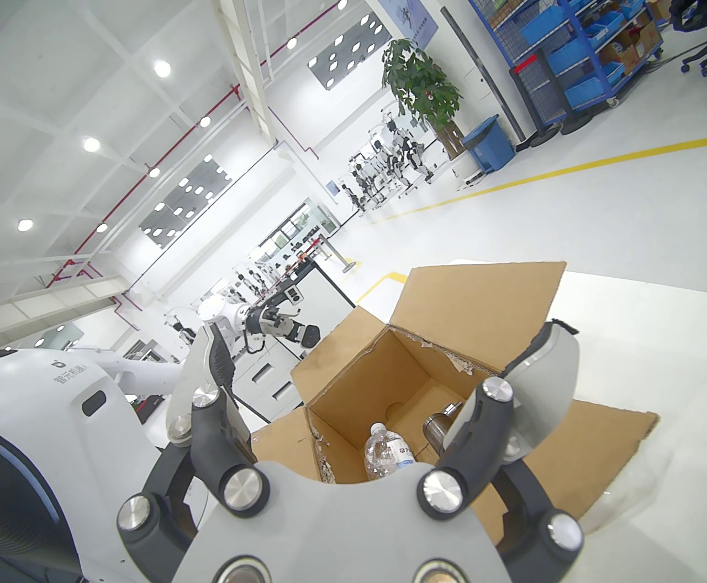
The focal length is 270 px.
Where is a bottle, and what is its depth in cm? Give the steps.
Location: (386, 453)
Endpoints: (364, 457), (403, 438)
Span in the image = √((403 - 364)² + (457 - 438)²) = 43 px
Real span ≈ 7.4 cm
Distance = focal length × real span / span in the image = 270 × 7.4 / 43 = 46.5 cm
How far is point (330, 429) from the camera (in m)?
0.486
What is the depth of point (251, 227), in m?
5.711
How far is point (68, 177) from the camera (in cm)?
384.9
